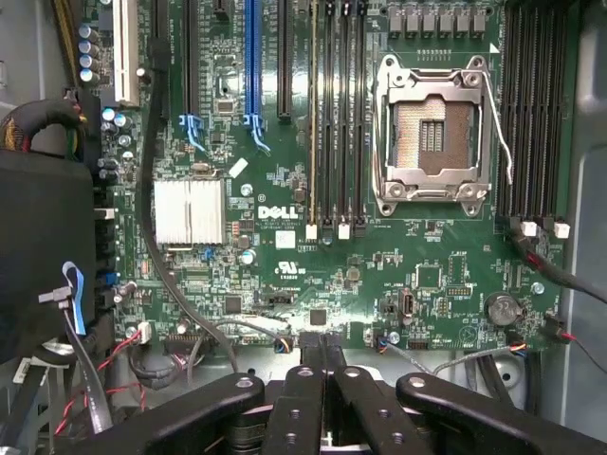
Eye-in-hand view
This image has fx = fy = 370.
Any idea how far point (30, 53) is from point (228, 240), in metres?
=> 0.157
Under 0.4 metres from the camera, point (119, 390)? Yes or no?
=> yes
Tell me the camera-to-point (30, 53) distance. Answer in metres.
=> 0.213
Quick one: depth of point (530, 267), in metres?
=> 0.229
